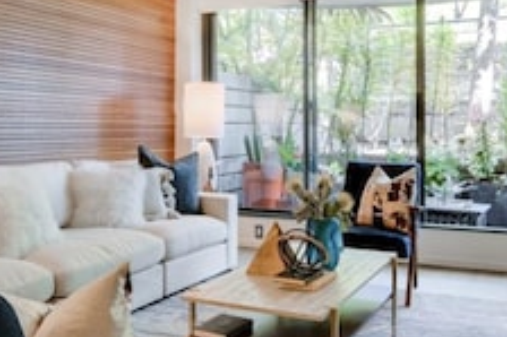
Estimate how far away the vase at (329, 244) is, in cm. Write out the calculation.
Edge pixels: (330, 217), (330, 270)
Real size ~ 25.6 cm
Size in pixels = 270 - 217 = 53 px
Focal length ~ 640 px
Depth = focal length * real size / size in pixels = 640 * 25.6 / 53 = 309.1 cm
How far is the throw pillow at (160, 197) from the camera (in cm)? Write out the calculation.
Edge pixels: (155, 167), (162, 219)
Real size ~ 36.3 cm
Size in pixels = sqrt((162 - 155)**2 + (219 - 167)**2) = 52 px
Depth = focal length * real size / size in pixels = 640 * 36.3 / 52 = 446.8 cm
